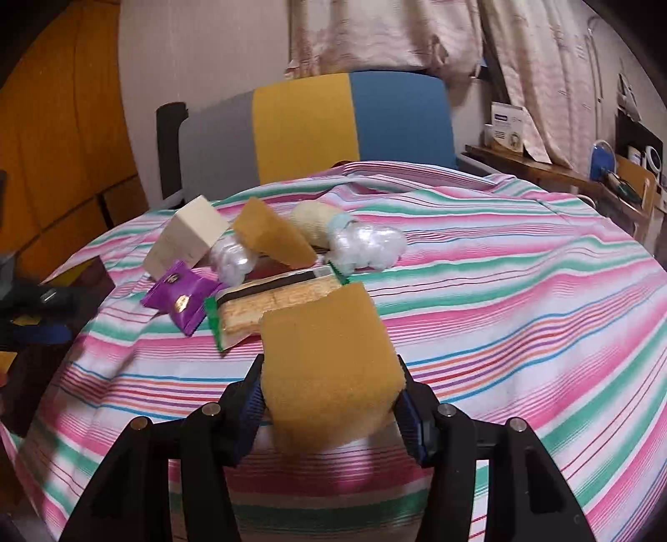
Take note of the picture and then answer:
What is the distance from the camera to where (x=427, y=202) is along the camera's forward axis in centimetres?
33.0

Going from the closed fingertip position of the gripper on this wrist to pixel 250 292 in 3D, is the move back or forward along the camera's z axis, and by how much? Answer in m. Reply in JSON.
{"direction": "forward", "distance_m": 0.046}

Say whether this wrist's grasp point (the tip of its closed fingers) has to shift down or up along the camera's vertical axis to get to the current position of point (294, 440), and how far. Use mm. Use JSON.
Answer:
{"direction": "down", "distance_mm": 22}

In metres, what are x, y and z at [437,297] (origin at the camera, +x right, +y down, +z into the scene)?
(0.085, 0.004, 0.184)

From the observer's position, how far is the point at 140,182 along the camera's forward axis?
1.113 m

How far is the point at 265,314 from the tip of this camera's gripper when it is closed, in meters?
0.041

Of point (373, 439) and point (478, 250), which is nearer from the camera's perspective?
point (373, 439)

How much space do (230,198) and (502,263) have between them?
0.428 metres

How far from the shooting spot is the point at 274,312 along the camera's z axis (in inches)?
4.68

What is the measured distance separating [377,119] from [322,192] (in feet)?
1.942

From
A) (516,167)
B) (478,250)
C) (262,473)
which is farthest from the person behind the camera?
(516,167)

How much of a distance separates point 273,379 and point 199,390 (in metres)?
0.077

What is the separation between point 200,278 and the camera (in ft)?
0.612

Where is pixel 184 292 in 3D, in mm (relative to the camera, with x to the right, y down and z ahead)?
(-110, 1, 177)

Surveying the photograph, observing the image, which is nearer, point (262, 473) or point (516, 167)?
point (262, 473)

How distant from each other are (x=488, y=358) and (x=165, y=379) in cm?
20.9

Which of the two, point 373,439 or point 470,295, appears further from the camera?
point 470,295

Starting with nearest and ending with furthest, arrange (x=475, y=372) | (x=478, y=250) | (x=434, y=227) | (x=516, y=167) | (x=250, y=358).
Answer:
1. (x=475, y=372)
2. (x=250, y=358)
3. (x=478, y=250)
4. (x=434, y=227)
5. (x=516, y=167)

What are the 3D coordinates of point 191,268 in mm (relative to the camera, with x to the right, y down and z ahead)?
(-137, -23, 231)

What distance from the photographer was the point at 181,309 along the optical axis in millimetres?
172

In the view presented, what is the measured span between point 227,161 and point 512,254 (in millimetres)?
967

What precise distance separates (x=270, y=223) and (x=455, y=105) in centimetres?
125.5

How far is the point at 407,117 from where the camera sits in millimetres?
722

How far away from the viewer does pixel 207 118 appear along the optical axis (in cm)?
78.2

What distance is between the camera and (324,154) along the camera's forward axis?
0.804 meters

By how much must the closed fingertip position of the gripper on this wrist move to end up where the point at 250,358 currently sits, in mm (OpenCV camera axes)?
(-50, 6, 25)

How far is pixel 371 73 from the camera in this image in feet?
2.207
